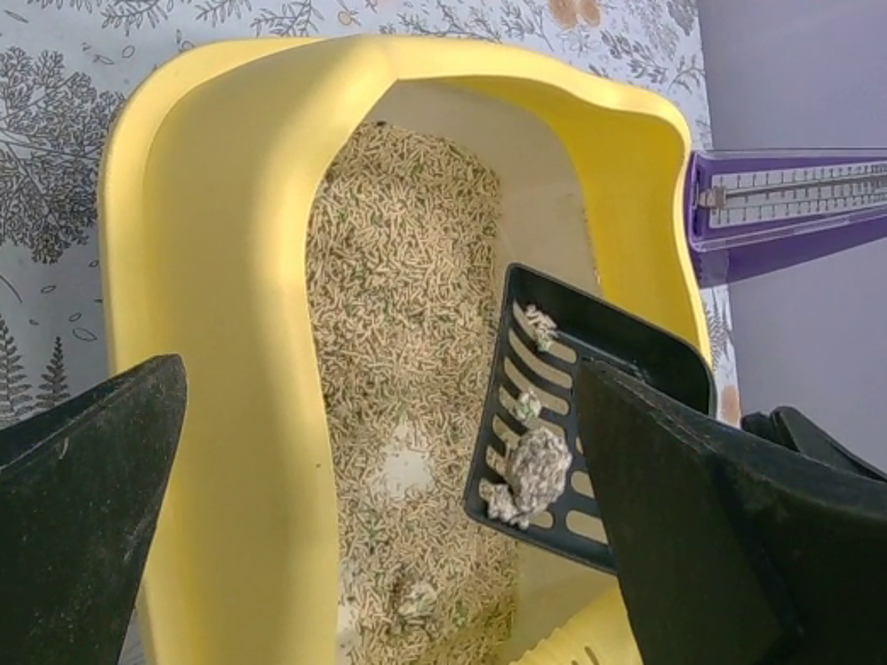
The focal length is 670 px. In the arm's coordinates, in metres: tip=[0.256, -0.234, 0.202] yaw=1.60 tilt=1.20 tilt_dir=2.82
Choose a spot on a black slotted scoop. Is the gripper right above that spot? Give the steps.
Black slotted scoop: at (593, 330)
Where the gripper would land: (288, 382)
Gap right in the picture ≈ 0.143 m
Gap up in the picture ≈ 0.027 m
Picture right, in the arm's axes = (cos(yaw), sin(yaw)) = (cos(1.60), sin(1.60)) = (-0.029, 1.000)
Picture up, in the arm's axes = (-sin(yaw), cos(yaw)) = (-1.000, -0.029)
Move = gap right × picture right + gap up × picture up = 0.143 × (-0.029, 1.000) + 0.027 × (-1.000, -0.029) = (-0.031, 0.142) m
Target = tip + move = (0.256, -0.234) + (-0.031, 0.142) = (0.225, -0.092) m
Distance to move = √((-0.031)² + 0.142²) = 0.145 m
Lined up (within 0.02 m)? 0.145 ≥ 0.02, so no
